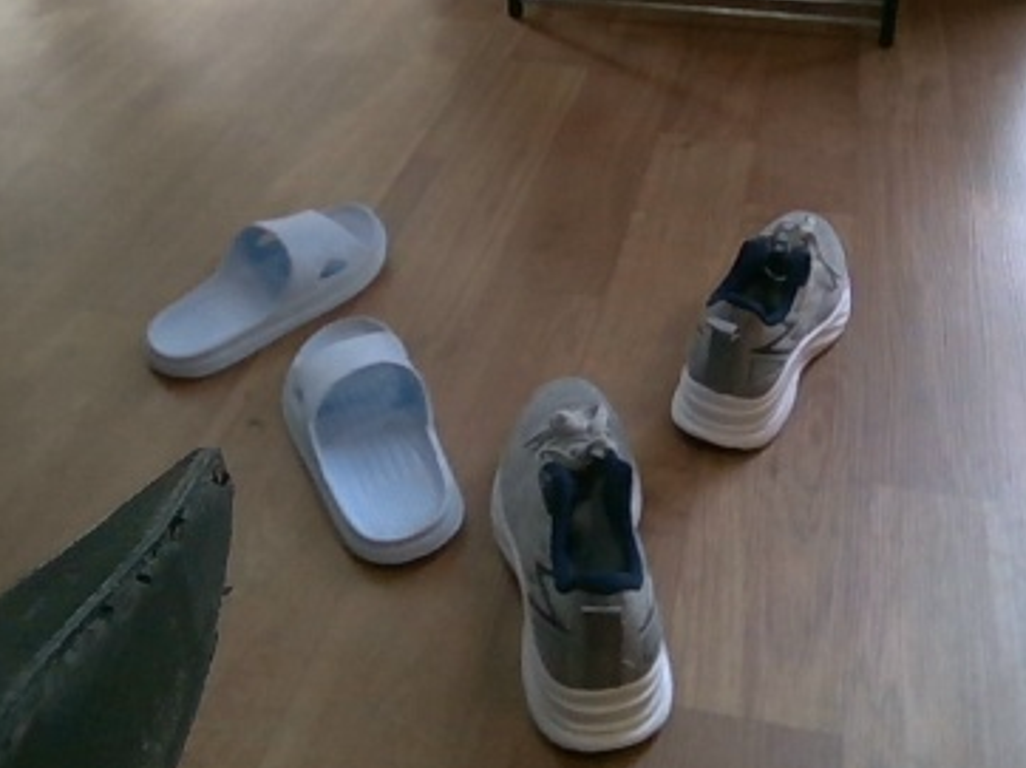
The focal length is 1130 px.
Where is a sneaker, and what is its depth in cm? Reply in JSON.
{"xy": [565, 483], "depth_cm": 61.4}
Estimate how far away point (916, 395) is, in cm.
87.0
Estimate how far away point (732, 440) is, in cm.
81.4
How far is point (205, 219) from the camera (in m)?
1.093
